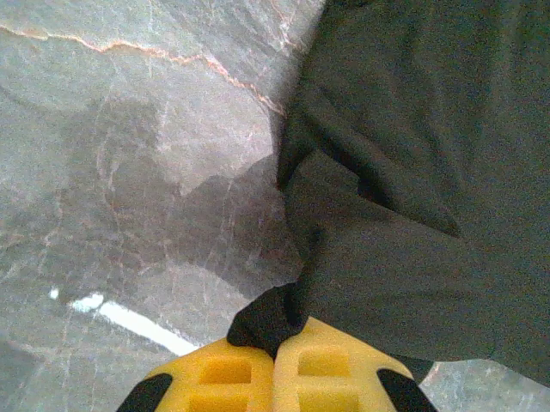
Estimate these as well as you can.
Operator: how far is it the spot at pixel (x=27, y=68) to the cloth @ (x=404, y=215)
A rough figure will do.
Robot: Approx. 0.17 meters.
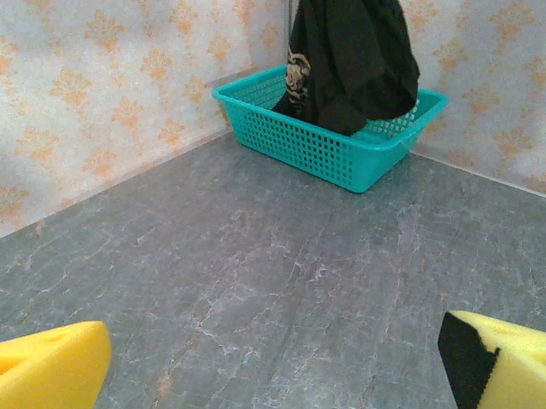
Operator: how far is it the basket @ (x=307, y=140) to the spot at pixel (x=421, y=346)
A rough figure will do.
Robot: Approx. 0.31 meters.
